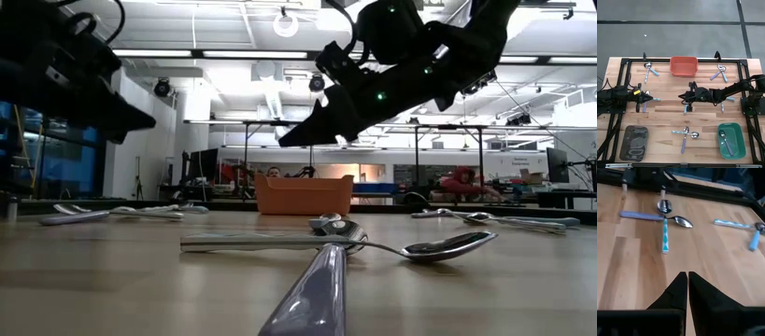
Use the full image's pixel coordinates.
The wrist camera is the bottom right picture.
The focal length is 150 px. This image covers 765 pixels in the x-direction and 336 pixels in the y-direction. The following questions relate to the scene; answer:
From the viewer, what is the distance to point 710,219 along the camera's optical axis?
1.320 ft

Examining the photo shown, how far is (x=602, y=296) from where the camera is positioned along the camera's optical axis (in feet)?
0.622

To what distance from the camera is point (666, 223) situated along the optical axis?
1.067 feet

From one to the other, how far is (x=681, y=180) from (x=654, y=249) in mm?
395

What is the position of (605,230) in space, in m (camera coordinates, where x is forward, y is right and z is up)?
(0.279, -0.143, 0.041)

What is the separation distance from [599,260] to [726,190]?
1.586 feet

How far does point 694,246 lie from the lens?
30.8 centimetres

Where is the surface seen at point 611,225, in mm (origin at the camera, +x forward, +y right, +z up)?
(292, -137, 52)

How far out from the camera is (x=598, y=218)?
29.9 cm

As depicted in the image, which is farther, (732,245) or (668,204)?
(668,204)

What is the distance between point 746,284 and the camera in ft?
0.878

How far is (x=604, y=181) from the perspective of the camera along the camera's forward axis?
0.407m

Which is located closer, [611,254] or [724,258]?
[611,254]

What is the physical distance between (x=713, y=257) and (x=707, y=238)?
5.8 cm

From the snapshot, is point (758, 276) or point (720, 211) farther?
point (720, 211)

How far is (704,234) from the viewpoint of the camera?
1.139 feet

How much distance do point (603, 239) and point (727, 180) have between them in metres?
3.482
